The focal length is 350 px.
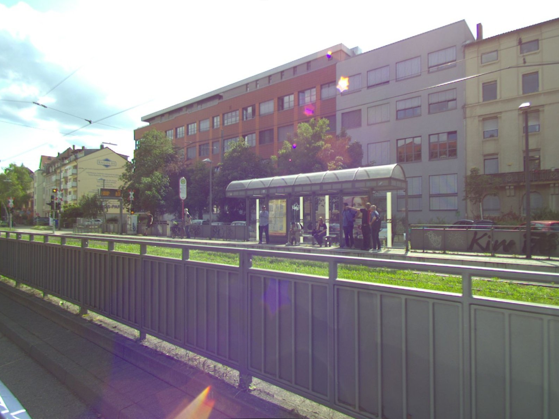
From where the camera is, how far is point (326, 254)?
12.4 metres

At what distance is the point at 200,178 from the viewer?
39.4m

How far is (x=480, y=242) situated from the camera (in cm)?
1168

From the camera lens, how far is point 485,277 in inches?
356

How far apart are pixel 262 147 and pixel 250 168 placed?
17344mm

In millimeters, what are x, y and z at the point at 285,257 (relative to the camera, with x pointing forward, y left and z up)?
(13605, -222, -1816)

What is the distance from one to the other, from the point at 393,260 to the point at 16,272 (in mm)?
9576

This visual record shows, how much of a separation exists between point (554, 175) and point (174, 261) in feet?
106

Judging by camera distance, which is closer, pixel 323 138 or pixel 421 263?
pixel 421 263

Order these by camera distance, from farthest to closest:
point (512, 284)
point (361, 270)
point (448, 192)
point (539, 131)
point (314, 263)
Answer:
1. point (448, 192)
2. point (539, 131)
3. point (314, 263)
4. point (361, 270)
5. point (512, 284)

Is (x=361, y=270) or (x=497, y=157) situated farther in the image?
(x=497, y=157)

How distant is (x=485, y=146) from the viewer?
33872mm

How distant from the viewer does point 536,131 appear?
31396 mm

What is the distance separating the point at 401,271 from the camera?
31.8 ft

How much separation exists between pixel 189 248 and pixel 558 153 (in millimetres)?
31614

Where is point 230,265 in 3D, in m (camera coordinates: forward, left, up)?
(11.26, 1.62, -1.76)

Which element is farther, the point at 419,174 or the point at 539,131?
the point at 419,174

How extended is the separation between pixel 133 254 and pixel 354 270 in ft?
31.8

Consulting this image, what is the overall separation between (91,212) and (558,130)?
187ft

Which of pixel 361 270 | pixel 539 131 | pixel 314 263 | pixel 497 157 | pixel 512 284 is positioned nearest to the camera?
pixel 512 284

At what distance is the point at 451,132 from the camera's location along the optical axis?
36.2 m

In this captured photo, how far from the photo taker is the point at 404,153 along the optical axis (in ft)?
127

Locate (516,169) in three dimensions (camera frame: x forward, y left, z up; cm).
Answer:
(3222, -2125, 352)
